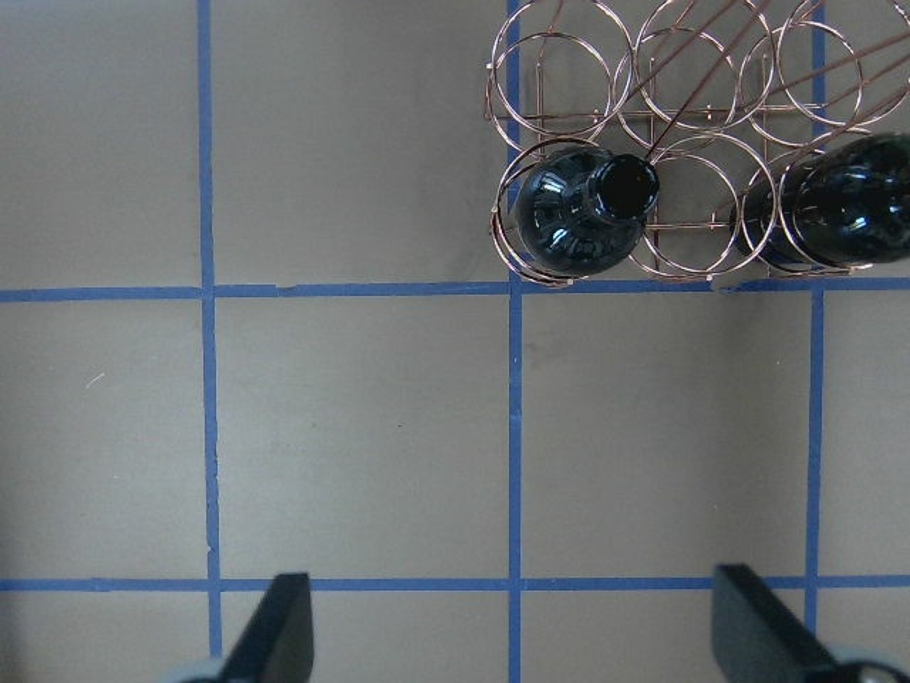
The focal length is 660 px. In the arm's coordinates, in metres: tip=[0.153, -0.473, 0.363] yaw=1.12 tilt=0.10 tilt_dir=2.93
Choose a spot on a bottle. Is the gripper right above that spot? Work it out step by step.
Bottle: pixel (583, 202)
Going straight down, the gripper lands at: (486, 417)
Error right in the image ≈ 0.042 m
Error up in the image ≈ 0.120 m
Image right, in the arm's axes = (cos(yaw), sin(yaw)) = (cos(1.12), sin(1.12)) = (0.436, 0.900)
Image up, in the arm's axes = (-sin(yaw), cos(yaw)) = (-0.900, 0.436)
Move = error right · image right + error up · image up = 0.042 · (0.436, 0.900) + 0.120 · (-0.900, 0.436) = (-0.090, 0.090) m
Target = tip + move = (0.153, -0.473) + (-0.090, 0.090) = (0.063, -0.383) m
Length of the move = √((-0.090)² + 0.090²) = 0.127 m
Lined up (within 0.02 m)? 0.127 ≥ 0.02, so no
